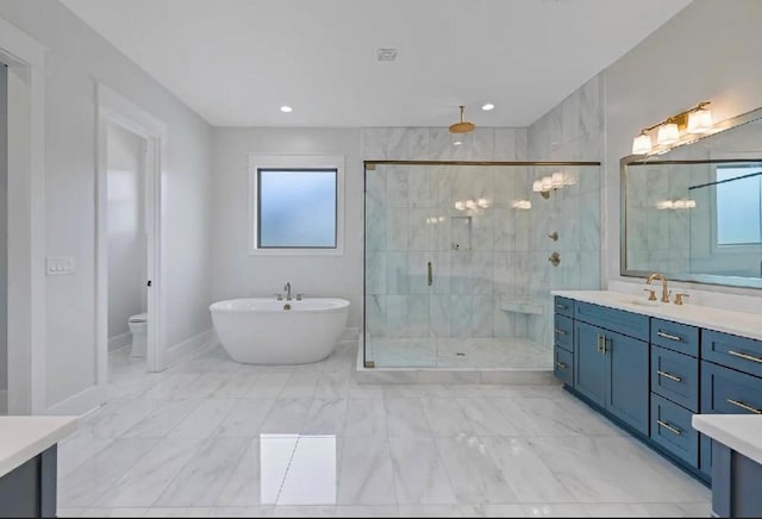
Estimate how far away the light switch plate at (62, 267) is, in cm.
264.5
